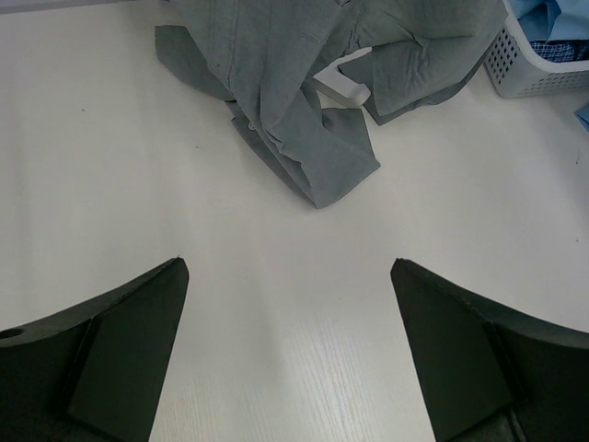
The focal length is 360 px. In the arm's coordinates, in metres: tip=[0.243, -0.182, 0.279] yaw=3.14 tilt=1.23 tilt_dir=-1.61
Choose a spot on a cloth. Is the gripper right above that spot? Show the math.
Cloth: pixel (262, 48)
Going straight down, the gripper lands at: (270, 326)
Offset right in the picture ≈ -0.021 m
Offset up in the picture ≈ 0.251 m
Picture right, in the arm's axes = (cos(yaw), sin(yaw)) = (cos(3.14), sin(3.14)) = (-1.000, 0.002)
Picture up, in the arm's axes = (-sin(yaw), cos(yaw)) = (-0.002, -1.000)
Move = offset right · picture right + offset up · picture up = -0.021 · (-1.000, 0.002) + 0.251 · (-0.002, -1.000) = (0.020, -0.251) m
Target = tip + move = (0.243, -0.182) + (0.020, -0.251) = (0.263, -0.433) m
Distance to move = √(0.020² + (-0.251)²) = 0.252 m
Lined up (within 0.02 m)? 0.252 ≥ 0.02, so no
